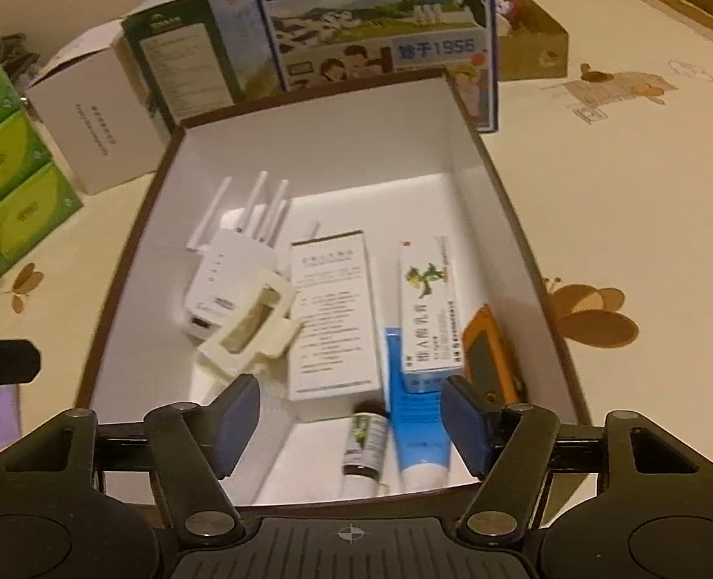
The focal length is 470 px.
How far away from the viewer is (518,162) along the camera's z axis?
46.3 centimetres

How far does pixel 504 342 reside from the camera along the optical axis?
323 millimetres

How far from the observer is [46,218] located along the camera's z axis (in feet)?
1.730

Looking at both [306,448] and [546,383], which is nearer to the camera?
[546,383]

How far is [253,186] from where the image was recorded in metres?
0.462

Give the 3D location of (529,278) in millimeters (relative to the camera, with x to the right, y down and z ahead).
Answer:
(87, -5, 231)

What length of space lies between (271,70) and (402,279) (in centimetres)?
40.8

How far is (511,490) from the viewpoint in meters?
0.067

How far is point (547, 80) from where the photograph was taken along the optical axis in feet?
1.834

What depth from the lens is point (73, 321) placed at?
0.428 meters

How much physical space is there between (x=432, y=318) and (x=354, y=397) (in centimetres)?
7.3

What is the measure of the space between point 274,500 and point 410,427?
0.100 meters

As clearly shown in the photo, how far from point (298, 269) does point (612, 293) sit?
248 mm

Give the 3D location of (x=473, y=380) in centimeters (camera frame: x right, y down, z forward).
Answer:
(7.4, 5.8, 29.6)

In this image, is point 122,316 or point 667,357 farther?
point 667,357

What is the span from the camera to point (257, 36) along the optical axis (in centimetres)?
54.7

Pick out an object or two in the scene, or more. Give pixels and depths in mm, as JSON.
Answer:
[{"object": "white router", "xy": [222, 275], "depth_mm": 358}, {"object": "blue tube", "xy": [415, 429], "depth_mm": 286}, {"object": "small bottle", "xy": [364, 442], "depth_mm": 282}, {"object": "cream holder", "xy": [252, 322], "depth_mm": 322}, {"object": "white carton", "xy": [332, 317], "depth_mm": 329}, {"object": "medicine carton", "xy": [428, 306], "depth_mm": 326}]

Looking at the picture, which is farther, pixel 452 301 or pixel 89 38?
pixel 89 38
